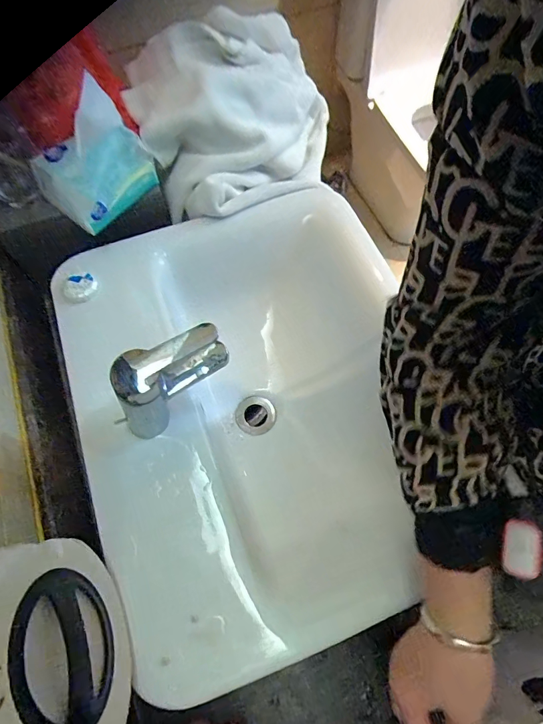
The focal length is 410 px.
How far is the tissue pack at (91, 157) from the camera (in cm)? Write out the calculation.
Endpoints: (80, 90), (157, 183)
Real span ≈ 14.7 cm
Span in the image = sqrt((157 - 80)^2 + (183 - 90)^2) = 121 px
Depth = focal length * real span / span in the image = 410 * 14.7 / 121 = 49.8 cm
